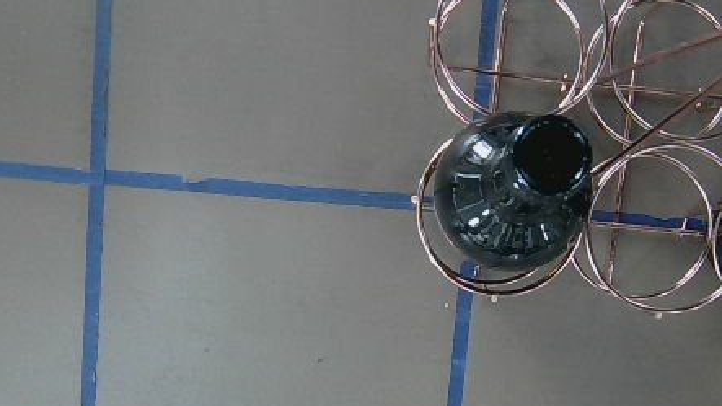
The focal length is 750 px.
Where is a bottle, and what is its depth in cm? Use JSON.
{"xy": [510, 176], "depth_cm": 24.9}
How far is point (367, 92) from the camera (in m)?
0.48
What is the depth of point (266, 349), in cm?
50.3
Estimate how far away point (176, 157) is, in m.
0.49
